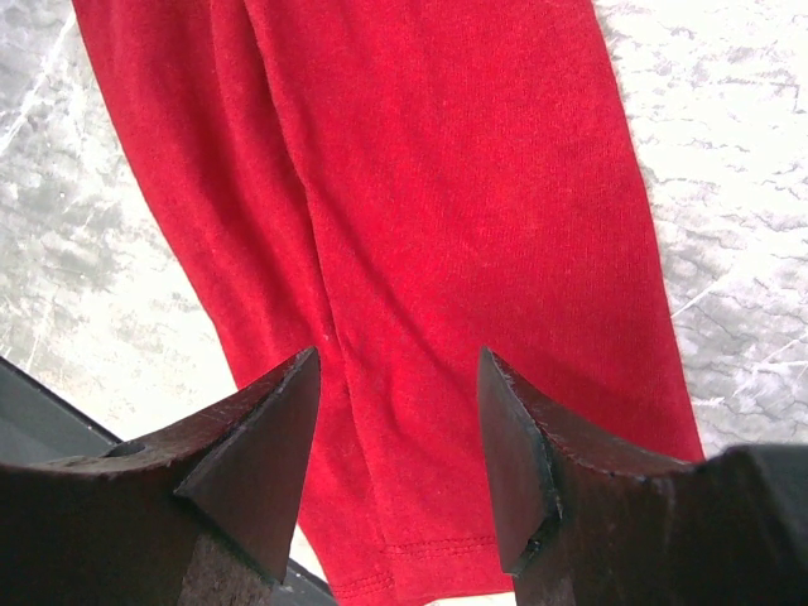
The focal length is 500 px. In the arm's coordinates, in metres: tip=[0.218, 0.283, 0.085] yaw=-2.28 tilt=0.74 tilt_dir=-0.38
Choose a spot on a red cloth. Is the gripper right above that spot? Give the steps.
Red cloth: pixel (394, 183)
Going straight down, the gripper lands at: (446, 316)
Offset right in the picture ≈ -0.022 m
Offset up in the picture ≈ 0.055 m
Picture right, in the arm's axes = (cos(yaw), sin(yaw)) = (cos(-2.28), sin(-2.28)) = (-0.651, -0.759)
Picture up, in the arm's axes = (-sin(yaw), cos(yaw)) = (0.759, -0.651)
Move = offset right · picture right + offset up · picture up = -0.022 · (-0.651, -0.759) + 0.055 · (0.759, -0.651) = (0.056, -0.019) m
Goal = tip + move = (0.218, 0.283) + (0.056, -0.019) = (0.274, 0.264) m
Distance to move = √(0.056² + (-0.019)²) = 0.059 m
Lined up (within 0.02 m)? 0.059 ≥ 0.02, so no
